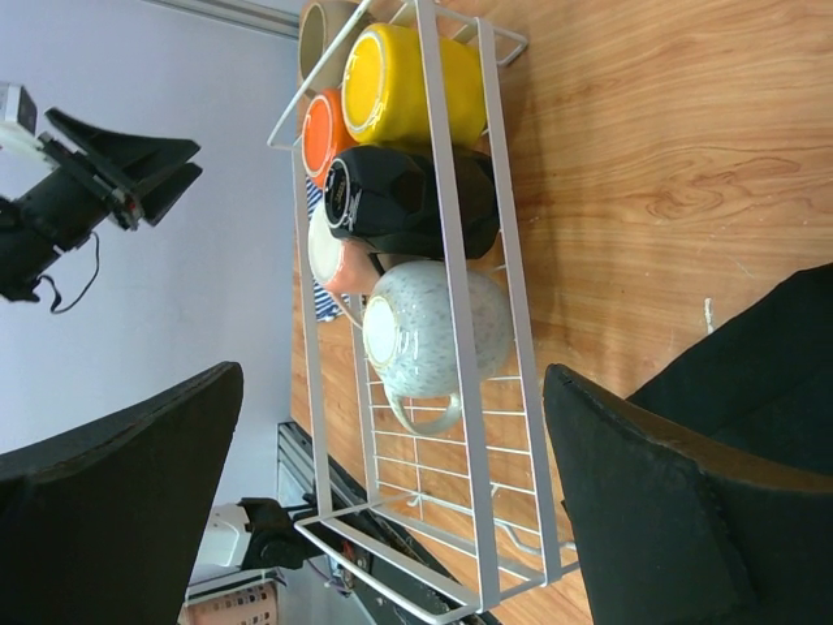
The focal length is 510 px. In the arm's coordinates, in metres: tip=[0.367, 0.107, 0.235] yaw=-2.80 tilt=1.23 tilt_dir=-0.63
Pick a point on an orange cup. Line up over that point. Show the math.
Orange cup: pixel (326, 139)
Where the gripper would land: (721, 354)
Offset right in the image ≈ -0.263 m
Offset up in the image ≈ 0.167 m
Image right, in the arm's axes = (cos(yaw), sin(yaw)) = (cos(-2.80), sin(-2.80)) = (-0.942, -0.335)
Image up, in the arm's axes = (-sin(yaw), cos(yaw)) = (0.335, -0.942)
Move = offset right × image right + offset up × image up = -0.263 × (-0.942, -0.335) + 0.167 × (0.335, -0.942) = (0.304, -0.069) m
Goal = tip + move = (0.367, 0.107) + (0.304, -0.069) = (0.671, 0.038) m
Length of the move = √(0.304² + (-0.069)²) = 0.312 m
Lined up already (within 0.02 m)? 0.312 ≥ 0.02, so no
